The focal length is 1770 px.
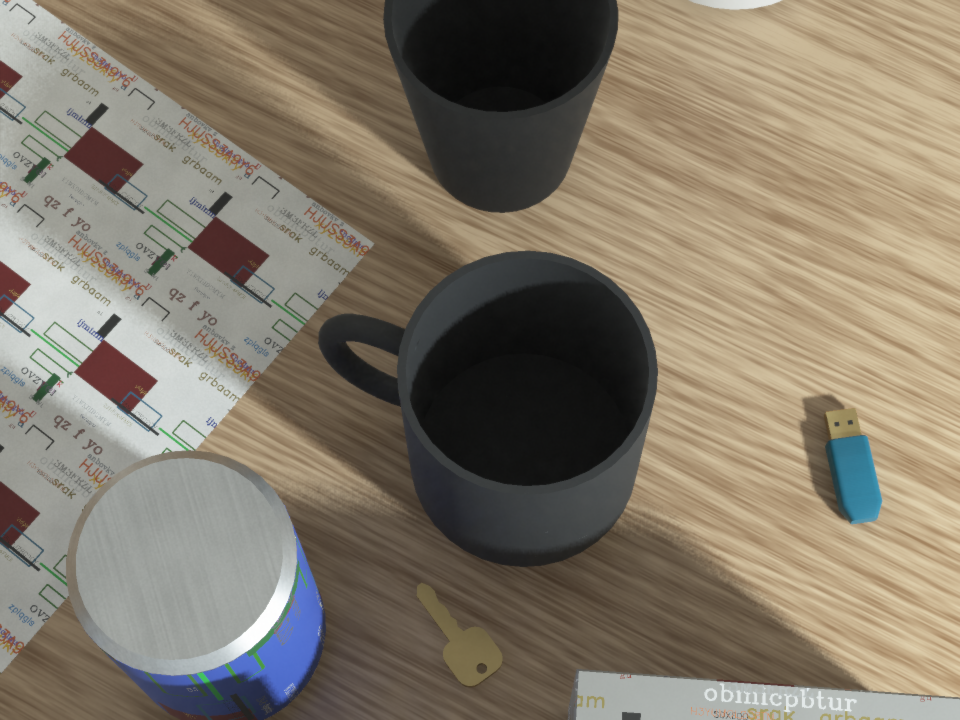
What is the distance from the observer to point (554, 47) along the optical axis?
0.709 m

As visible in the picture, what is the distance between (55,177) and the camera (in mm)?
736

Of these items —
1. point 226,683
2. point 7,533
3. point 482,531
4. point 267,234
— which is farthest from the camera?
point 267,234

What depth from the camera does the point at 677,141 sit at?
0.739 meters

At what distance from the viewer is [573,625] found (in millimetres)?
667

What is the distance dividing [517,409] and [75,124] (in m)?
0.225

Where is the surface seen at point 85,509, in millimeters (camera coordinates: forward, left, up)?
(574, 127, -48)

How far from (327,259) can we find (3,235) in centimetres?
13.4

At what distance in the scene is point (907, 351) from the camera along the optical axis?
705 mm

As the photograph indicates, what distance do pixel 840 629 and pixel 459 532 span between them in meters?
0.148

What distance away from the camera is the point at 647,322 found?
71.0 cm

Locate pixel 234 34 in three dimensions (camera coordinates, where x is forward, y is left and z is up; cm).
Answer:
(76.0, 10.5, 13.9)

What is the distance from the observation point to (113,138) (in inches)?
29.23

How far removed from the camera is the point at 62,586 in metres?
0.674

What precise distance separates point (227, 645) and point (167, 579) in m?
0.029

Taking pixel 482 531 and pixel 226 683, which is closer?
pixel 226 683

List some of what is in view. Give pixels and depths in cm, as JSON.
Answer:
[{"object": "mug", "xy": [515, 402], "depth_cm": 69.4}, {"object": "plug", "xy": [852, 467], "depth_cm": 67.8}]

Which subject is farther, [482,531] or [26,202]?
[26,202]
